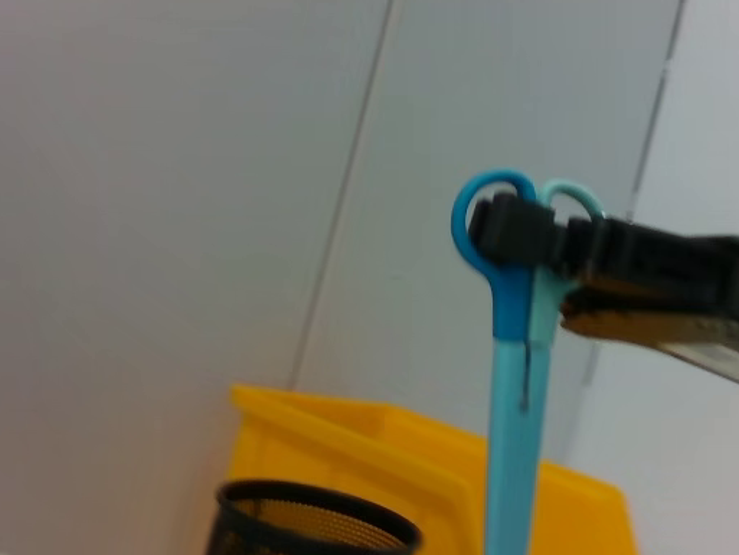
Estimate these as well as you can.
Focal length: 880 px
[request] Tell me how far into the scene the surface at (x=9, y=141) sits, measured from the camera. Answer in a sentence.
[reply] From the viewpoint of this photo, the surface at (x=9, y=141) is 42.0 cm away.
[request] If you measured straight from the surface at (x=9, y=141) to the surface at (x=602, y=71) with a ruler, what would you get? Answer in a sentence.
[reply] Between the surface at (x=9, y=141) and the surface at (x=602, y=71), the distance is 56.0 cm.
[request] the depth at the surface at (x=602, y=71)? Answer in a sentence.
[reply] Looking through the camera, the surface at (x=602, y=71) is about 80.7 cm away.
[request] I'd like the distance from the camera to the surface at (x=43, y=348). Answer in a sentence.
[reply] The distance between the camera and the surface at (x=43, y=348) comes out to 45.1 cm.
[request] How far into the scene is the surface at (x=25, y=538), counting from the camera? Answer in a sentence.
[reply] In camera coordinates, the surface at (x=25, y=538) has a depth of 46.4 cm.
